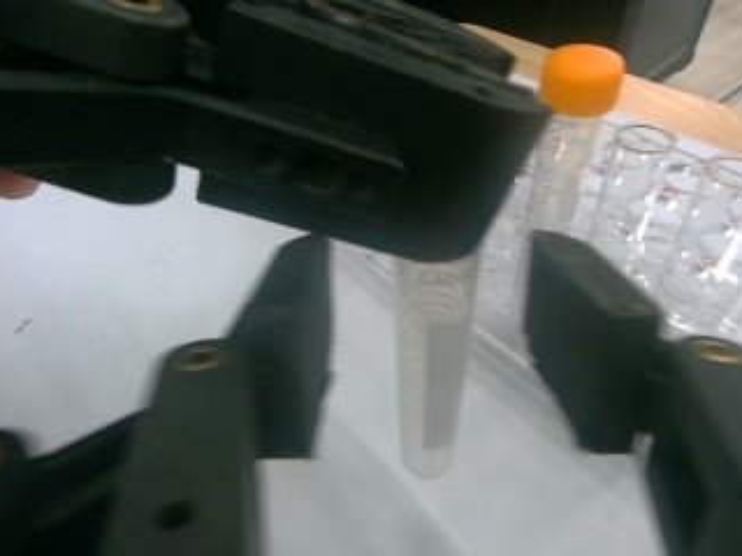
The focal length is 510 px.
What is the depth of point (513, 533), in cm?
16.5
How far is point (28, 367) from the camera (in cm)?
22.0
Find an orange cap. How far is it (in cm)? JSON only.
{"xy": [583, 72], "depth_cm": 12.9}
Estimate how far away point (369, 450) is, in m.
0.19
